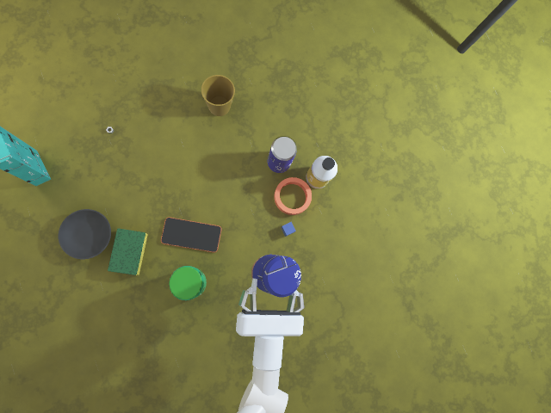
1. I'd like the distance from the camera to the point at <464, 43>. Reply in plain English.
It's roughly 119.0 cm from the lens.
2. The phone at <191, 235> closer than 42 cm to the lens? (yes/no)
No.
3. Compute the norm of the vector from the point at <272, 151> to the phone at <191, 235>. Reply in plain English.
Somewhere around 30.7 cm.
